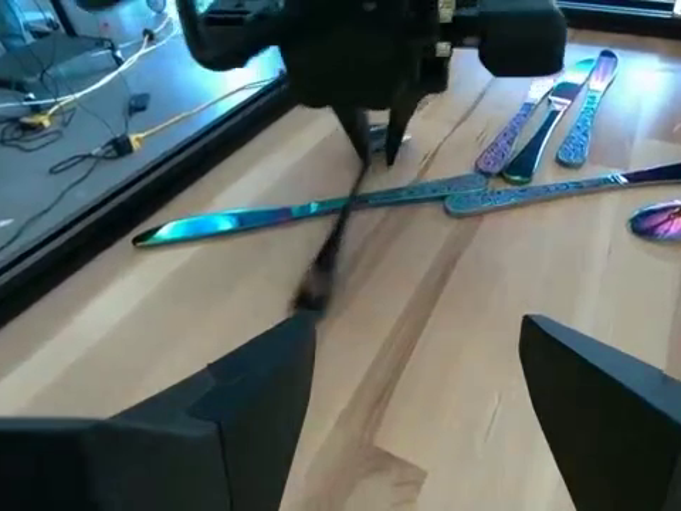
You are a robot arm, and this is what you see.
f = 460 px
Query: What's the depth to the dark utensil @ (327, 259)?
[A] 0.152 meters
[B] 0.487 meters
[C] 0.272 meters
[D] 0.085 meters
Result: C
Query: How far from the camera would you say point (429, 419) is?
[A] 0.197 meters
[B] 0.132 meters
Result: A
Query: what is distance of the iridescent knife @ (386, 199) to the camera
[A] 1.284 meters
[B] 0.625 meters
[C] 2.638 meters
[D] 0.304 meters
Result: D
Query: I need to know which of point (213, 26) and point (579, 365) is farther from the camera.
[A] point (213, 26)
[B] point (579, 365)
Result: A
Query: Give the depth of point (254, 219) relative to the camera.
[A] 0.600 meters
[B] 0.301 meters
Result: B
Query: Looking at this photo, what's the depth of point (470, 246)?
[A] 0.162 meters
[B] 0.270 meters
Result: B
Query: From this vantage point, how far off is point (280, 253)?
[A] 0.454 meters
[B] 0.281 meters
Result: B
